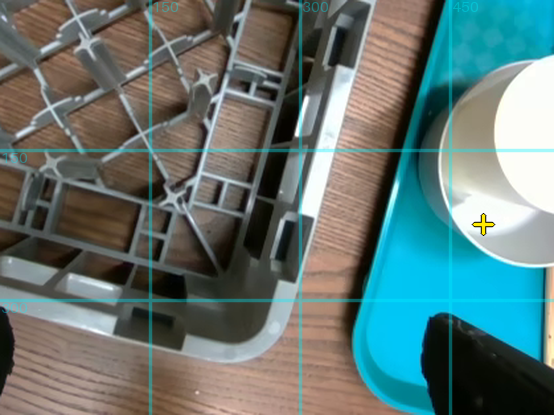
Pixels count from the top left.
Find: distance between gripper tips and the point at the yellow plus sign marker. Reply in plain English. Approximately 10.3in.
